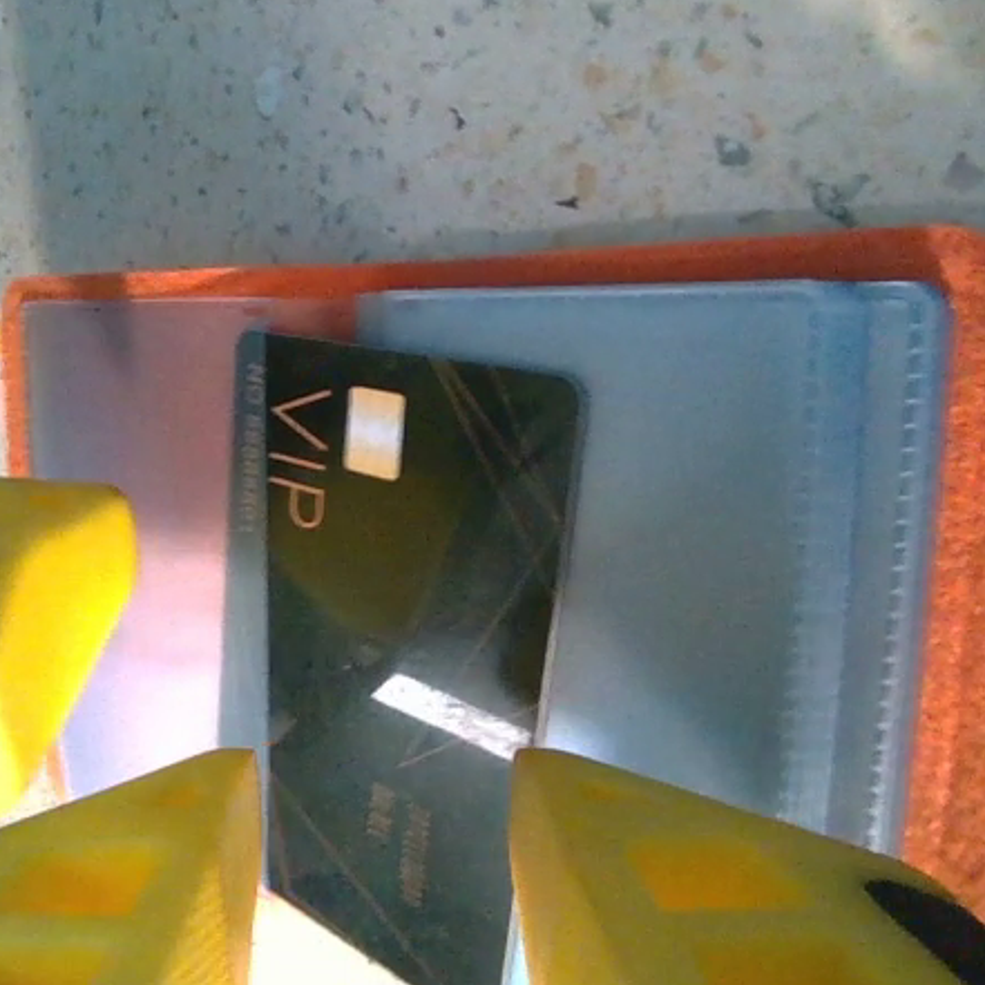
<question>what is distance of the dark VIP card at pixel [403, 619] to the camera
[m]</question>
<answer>0.112 m.</answer>
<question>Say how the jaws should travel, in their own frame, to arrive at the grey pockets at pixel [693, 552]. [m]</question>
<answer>0.031 m right, then 0.026 m up, then 0.007 m forward.</answer>
